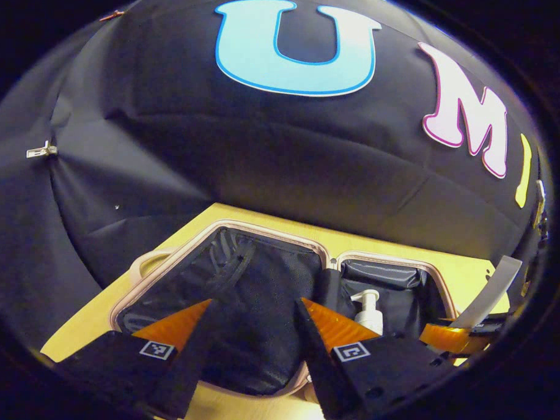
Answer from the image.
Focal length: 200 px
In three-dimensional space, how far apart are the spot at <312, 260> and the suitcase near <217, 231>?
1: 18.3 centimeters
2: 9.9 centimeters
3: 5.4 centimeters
1
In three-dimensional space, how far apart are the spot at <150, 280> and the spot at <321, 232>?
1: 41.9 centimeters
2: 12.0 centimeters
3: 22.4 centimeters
1
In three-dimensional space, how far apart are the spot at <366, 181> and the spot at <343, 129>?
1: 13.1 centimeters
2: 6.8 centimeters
1
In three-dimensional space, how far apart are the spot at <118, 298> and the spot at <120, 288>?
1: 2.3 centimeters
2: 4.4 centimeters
1
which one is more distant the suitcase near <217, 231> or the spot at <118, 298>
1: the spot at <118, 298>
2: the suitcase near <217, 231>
2
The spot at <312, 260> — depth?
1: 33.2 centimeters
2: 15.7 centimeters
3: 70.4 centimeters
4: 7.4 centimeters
1
